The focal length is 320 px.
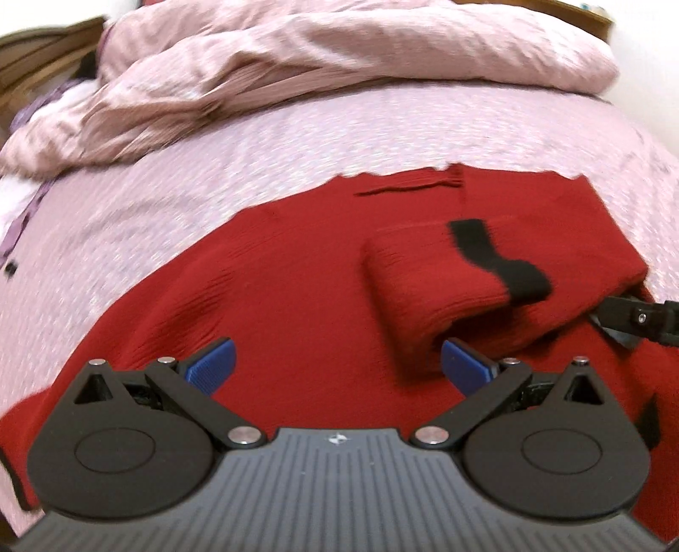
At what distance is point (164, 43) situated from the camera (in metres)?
0.73

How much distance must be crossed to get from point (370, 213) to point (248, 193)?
0.16 m

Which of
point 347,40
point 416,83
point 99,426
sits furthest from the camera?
point 416,83

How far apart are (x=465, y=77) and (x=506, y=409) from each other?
69.3 centimetres

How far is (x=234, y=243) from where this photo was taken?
28.8 centimetres

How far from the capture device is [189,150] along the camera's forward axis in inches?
18.94

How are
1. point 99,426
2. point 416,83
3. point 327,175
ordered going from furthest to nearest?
point 416,83, point 327,175, point 99,426

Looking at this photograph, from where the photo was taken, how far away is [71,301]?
0.918 feet

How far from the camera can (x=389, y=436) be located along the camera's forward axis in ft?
0.20

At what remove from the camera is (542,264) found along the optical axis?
0.736ft

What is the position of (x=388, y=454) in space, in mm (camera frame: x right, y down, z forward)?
(10, 37, 55)

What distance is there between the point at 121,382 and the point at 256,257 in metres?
0.21

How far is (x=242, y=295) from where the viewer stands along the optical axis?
250mm

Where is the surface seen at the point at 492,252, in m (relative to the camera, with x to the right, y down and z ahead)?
(0.120, -0.012, 0.230)

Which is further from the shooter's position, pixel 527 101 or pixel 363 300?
pixel 527 101

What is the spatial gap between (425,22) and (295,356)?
636mm

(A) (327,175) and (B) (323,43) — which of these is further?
(B) (323,43)

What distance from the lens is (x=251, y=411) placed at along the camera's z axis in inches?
7.54

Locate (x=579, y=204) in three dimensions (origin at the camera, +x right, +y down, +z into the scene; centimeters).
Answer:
(26.6, -7.0, 27.4)

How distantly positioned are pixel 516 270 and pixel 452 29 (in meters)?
0.57

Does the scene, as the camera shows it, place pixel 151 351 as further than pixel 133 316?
No

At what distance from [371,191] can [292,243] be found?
0.353 feet

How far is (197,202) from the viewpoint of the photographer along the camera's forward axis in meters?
0.37
